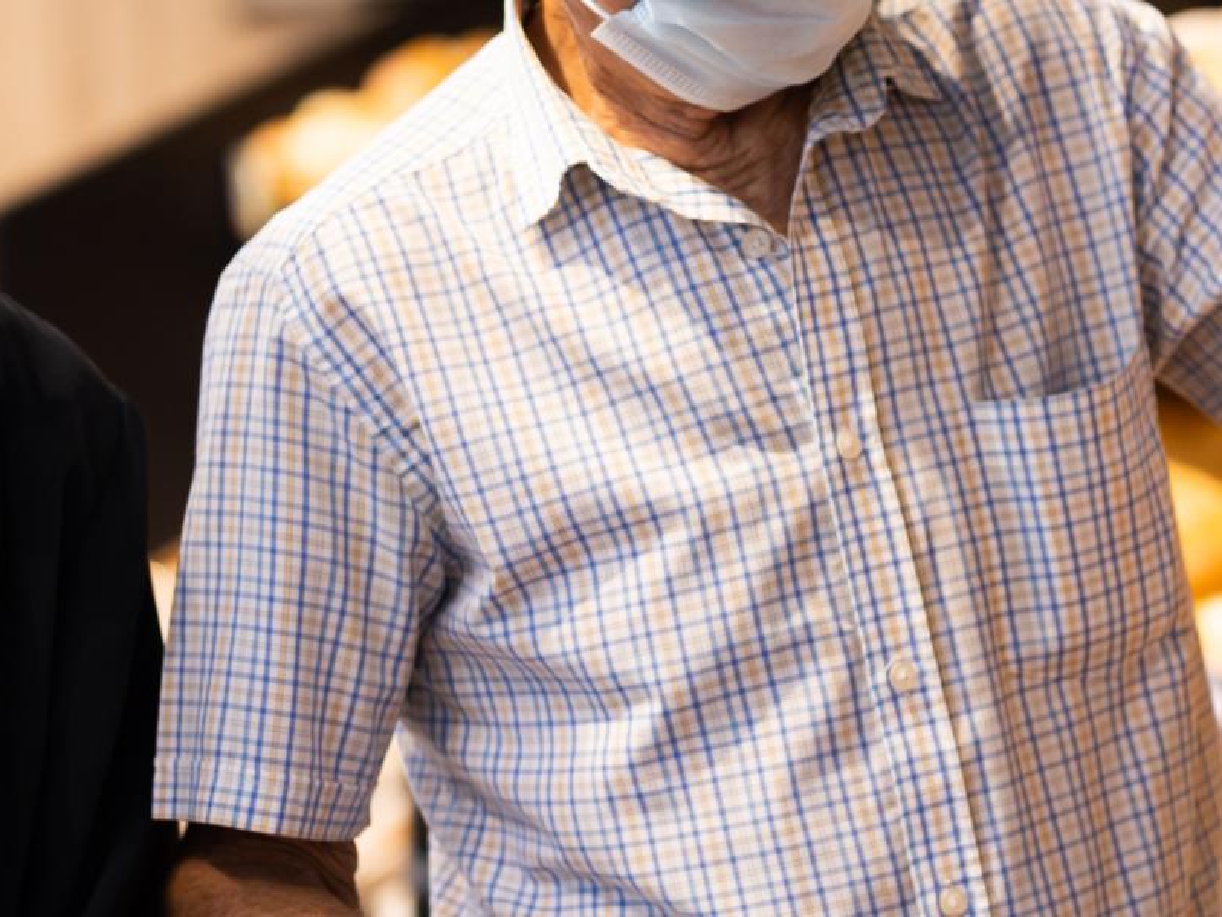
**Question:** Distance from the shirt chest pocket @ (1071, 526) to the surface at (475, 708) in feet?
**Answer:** It comes to 1.0 feet.

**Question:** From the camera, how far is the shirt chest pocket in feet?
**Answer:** I'd estimate 5.4 feet.

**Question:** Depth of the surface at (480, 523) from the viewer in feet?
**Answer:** Close to 5.2 feet.

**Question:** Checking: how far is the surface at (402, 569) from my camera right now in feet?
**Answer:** 5.3 feet, roughly.

